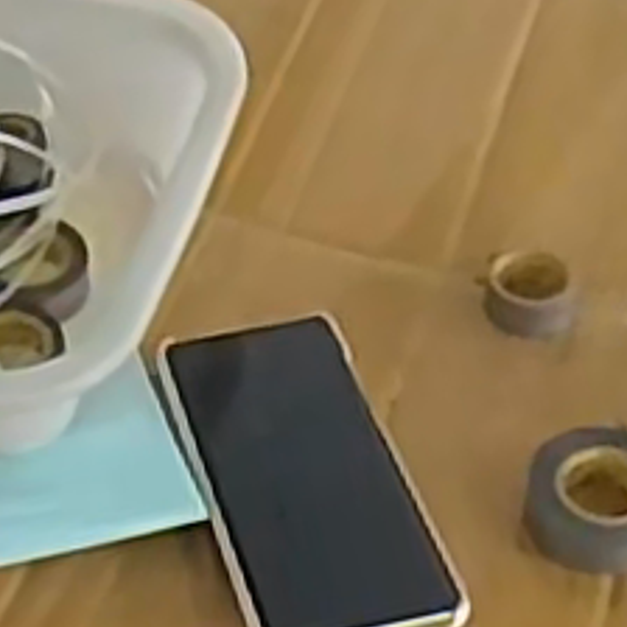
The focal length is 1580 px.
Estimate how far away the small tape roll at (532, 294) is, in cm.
68.7
